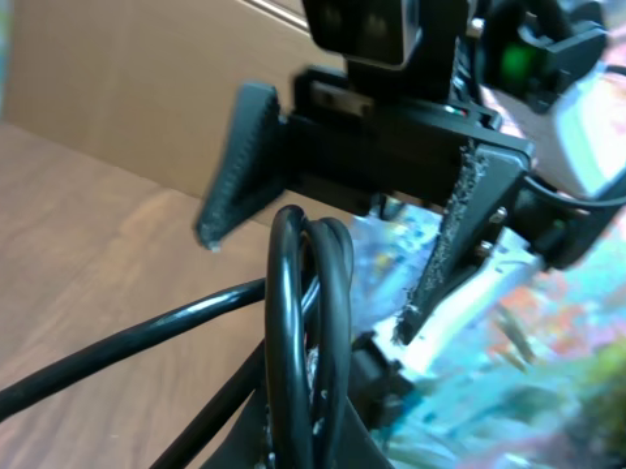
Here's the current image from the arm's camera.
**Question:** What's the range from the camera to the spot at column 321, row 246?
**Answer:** 8.2 cm

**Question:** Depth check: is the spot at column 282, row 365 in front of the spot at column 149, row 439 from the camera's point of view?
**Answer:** Yes

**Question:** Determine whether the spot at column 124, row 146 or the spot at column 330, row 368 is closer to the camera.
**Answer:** The spot at column 330, row 368

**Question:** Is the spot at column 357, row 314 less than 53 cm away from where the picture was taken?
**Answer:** No

